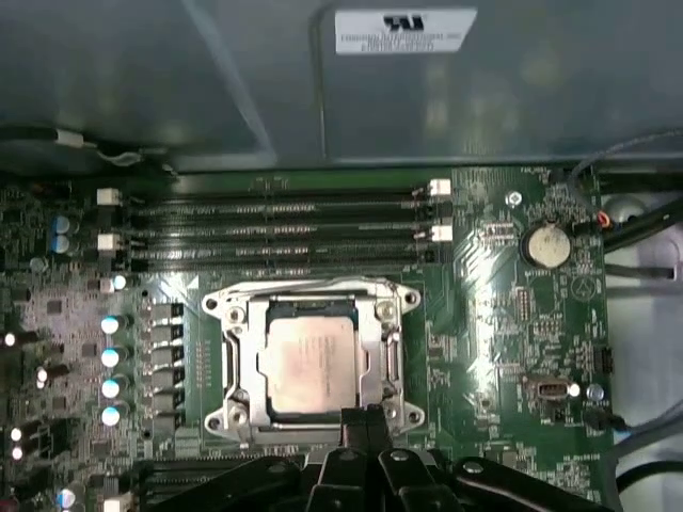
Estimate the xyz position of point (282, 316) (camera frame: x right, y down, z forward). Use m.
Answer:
(-0.026, 0.026, 0.196)

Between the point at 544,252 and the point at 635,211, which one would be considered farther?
the point at 635,211

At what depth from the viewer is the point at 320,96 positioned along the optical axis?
12.8 centimetres

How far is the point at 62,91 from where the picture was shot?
0.123 m

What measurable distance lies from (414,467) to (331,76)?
10.5 cm

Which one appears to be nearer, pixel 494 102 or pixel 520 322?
pixel 494 102

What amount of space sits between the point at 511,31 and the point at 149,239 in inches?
6.65

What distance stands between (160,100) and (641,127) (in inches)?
6.91

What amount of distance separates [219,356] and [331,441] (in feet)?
0.213

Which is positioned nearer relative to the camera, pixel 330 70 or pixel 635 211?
pixel 330 70

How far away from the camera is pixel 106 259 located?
183mm

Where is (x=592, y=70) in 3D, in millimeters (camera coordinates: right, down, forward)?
(70, -52, 115)

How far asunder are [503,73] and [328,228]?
0.106 metres

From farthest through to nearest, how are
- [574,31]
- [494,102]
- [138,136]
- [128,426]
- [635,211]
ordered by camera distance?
[635,211] > [128,426] > [138,136] > [494,102] > [574,31]

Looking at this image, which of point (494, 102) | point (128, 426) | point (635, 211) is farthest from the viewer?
point (635, 211)

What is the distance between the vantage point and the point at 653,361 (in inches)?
8.56

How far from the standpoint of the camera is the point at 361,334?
193mm

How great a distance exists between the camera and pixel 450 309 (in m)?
0.202

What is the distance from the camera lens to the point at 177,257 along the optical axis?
0.199 metres

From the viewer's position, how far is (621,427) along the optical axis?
0.182 metres

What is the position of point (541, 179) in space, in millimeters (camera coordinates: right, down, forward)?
(99, -39, 206)

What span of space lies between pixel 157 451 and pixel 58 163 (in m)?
0.138

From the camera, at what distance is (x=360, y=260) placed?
0.200 meters
